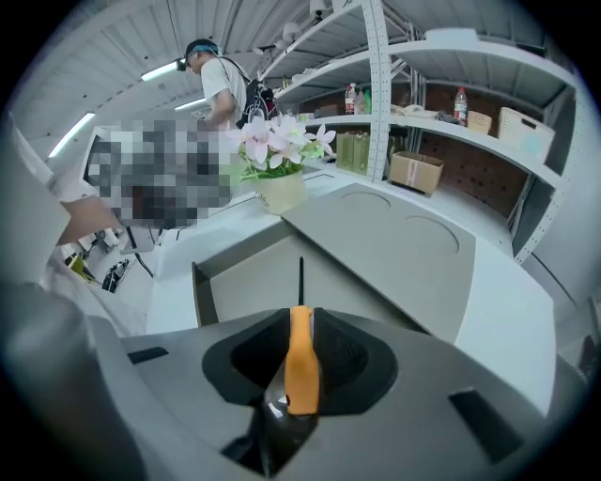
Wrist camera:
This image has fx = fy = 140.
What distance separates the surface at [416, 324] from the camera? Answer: roughly 10.8 cm
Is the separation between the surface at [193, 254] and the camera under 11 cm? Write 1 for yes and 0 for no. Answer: 0
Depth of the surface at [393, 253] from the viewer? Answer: roughly 13.1 cm
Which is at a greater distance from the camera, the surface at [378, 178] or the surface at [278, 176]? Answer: the surface at [378, 178]
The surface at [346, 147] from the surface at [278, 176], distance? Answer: roughly 100.4 cm
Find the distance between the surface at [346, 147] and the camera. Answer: roughly 96.8 cm
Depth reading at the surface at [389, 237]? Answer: roughly 14.8 cm
